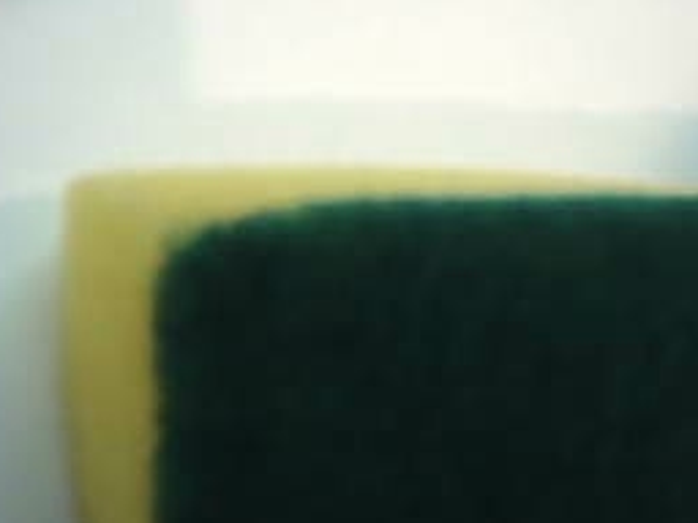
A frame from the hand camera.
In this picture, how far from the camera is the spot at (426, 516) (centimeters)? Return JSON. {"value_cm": 9.8}
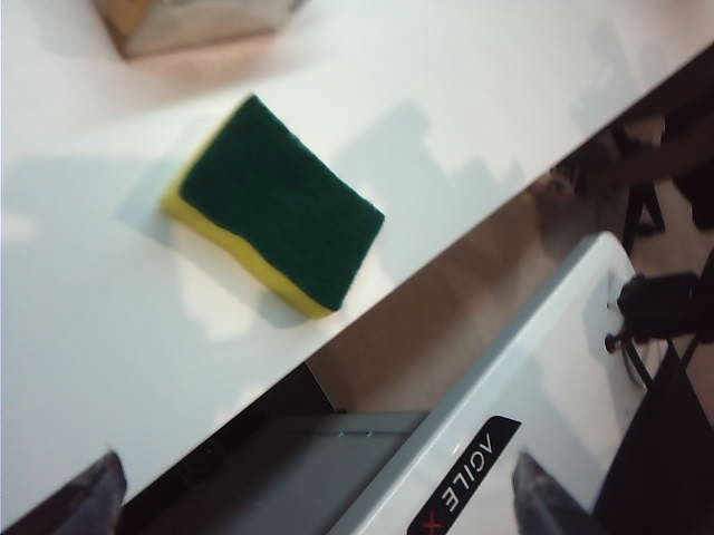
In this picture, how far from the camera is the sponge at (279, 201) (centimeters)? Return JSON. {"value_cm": 25.6}
